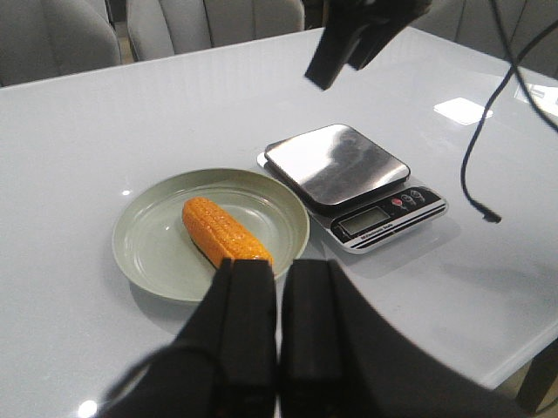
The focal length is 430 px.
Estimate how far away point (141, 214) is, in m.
0.46
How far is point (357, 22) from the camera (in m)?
0.30
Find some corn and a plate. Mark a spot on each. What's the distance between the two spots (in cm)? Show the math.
Corn: at (224, 232), depth ≈ 40.2 cm
Plate: at (152, 243), depth ≈ 43.7 cm
Offset across the image ≈ 7.9 cm
Depth offset = 43.7 - 40.2 = 3.5 cm
Distance = sqrt(offset across the image^2 + depth offset^2) = sqrt(7.9^2 + 3.5^2) = 8.6 cm
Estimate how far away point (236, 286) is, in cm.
9.8
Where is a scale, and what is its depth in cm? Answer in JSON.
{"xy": [340, 165], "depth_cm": 50.6}
